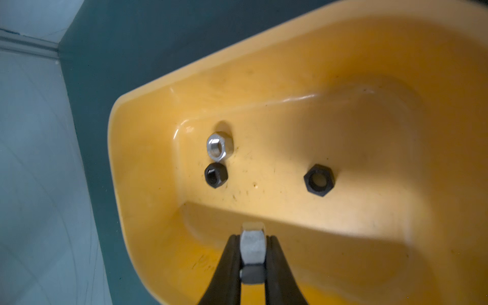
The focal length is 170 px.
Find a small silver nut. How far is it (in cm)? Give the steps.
Pixel: (219, 142)
Edge pixels: (213, 133), (226, 158)
Size in pixels = √((226 - 213)² + (158 - 133)²) = 28 px
Physical size ≈ 2.4 cm
Distance = focal length · physical size / size in pixels = 170 · 2.4 / 28 = 14.6 cm
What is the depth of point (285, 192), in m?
0.137
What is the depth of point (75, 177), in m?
0.434
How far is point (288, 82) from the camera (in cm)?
11.2
